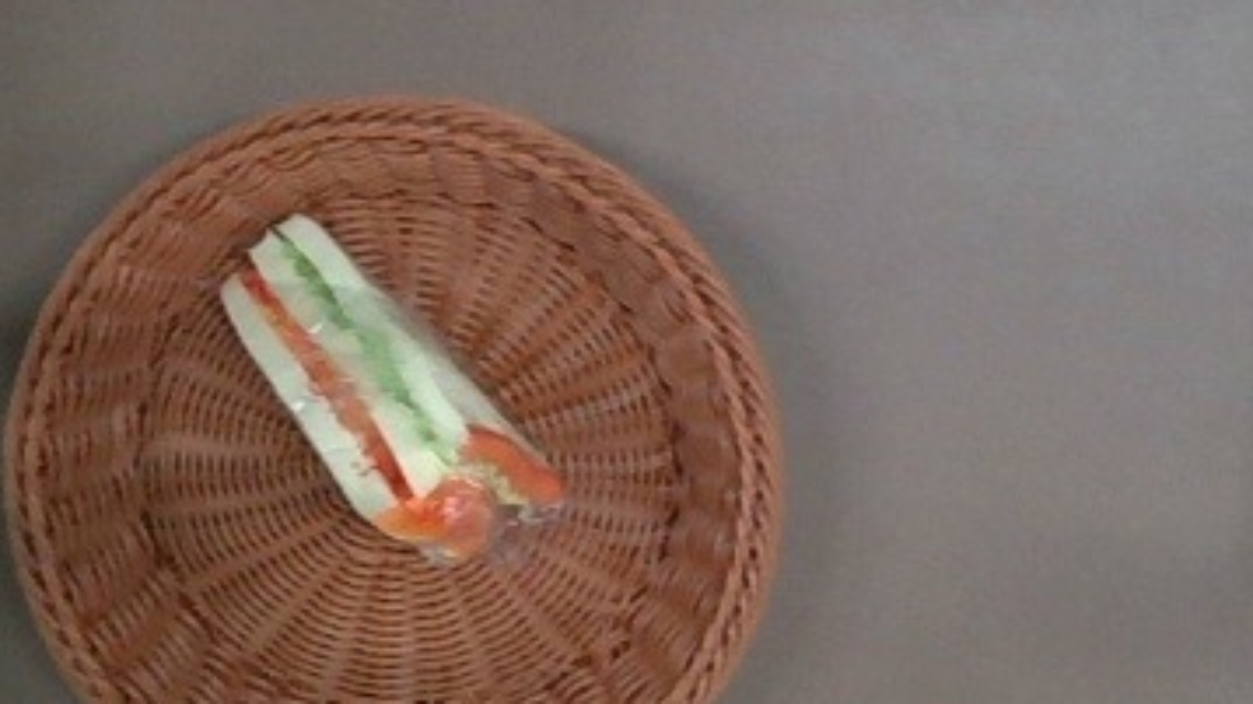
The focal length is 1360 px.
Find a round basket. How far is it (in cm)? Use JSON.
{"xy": [134, 576], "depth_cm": 54.6}
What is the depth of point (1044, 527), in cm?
56.9
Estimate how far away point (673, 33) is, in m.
0.55
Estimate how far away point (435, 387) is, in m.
0.45
